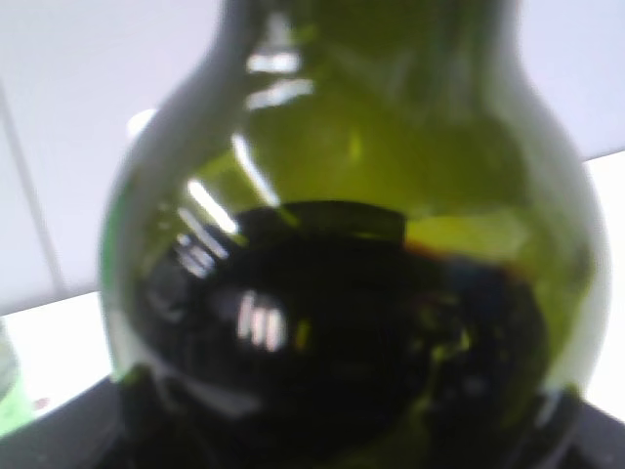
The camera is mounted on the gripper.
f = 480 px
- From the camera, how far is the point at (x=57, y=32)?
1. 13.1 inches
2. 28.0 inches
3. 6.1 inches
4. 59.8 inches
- 1. 13.1 inches
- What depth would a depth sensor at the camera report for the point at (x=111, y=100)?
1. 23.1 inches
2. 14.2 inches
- 2. 14.2 inches
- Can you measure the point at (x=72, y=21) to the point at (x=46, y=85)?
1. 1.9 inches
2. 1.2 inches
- 1. 1.9 inches
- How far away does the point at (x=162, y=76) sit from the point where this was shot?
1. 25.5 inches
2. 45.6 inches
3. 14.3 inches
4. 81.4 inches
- 3. 14.3 inches
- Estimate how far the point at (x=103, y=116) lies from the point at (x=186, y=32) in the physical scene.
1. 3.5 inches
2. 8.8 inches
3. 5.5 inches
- 1. 3.5 inches
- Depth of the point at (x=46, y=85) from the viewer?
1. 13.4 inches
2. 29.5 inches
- 1. 13.4 inches
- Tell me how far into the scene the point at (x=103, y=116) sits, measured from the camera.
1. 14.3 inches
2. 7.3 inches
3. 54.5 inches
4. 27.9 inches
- 1. 14.3 inches
